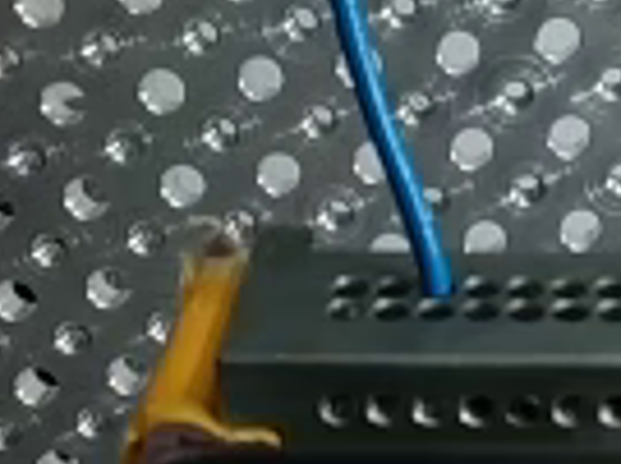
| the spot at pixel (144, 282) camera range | 11.6 in. |
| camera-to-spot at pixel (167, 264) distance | 11.5 in. |
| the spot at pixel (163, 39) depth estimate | 10.9 in. |
